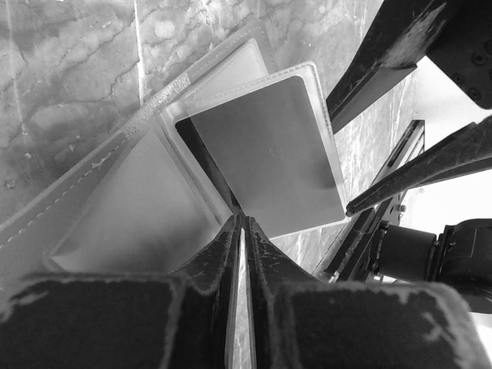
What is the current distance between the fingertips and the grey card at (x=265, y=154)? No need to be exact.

approx. 4 centimetres

